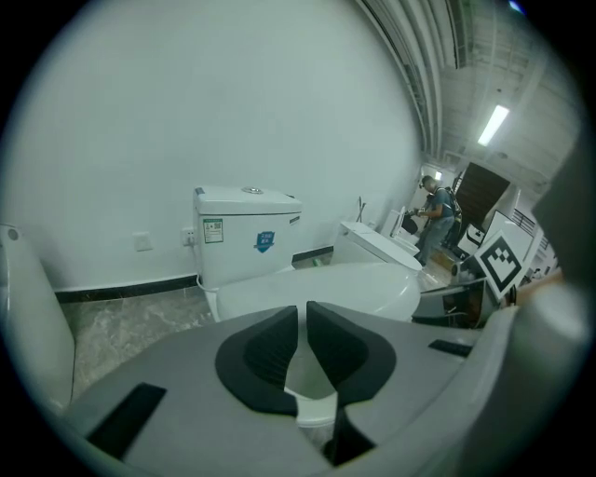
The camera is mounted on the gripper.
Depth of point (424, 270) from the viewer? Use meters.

2.00 m

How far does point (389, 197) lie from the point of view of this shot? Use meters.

2.25 m

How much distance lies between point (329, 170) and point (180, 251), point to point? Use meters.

1.14 m

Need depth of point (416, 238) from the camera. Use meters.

2.07 m

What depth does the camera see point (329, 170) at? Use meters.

1.04 m

